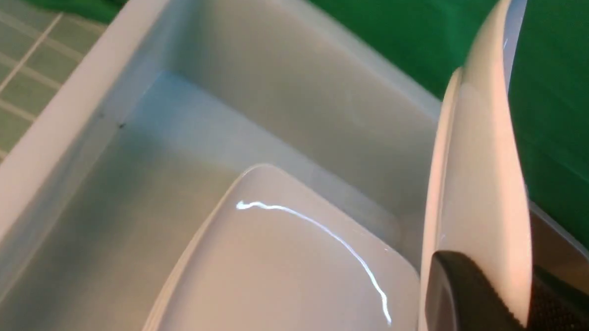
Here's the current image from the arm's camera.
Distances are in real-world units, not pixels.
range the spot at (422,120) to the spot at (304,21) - 13 cm
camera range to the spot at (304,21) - 35 cm
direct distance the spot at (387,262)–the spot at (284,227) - 12 cm
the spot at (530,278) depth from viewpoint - 9 cm
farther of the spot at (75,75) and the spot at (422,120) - The spot at (422,120)
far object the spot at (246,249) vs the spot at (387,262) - The spot at (387,262)
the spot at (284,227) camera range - 40 cm
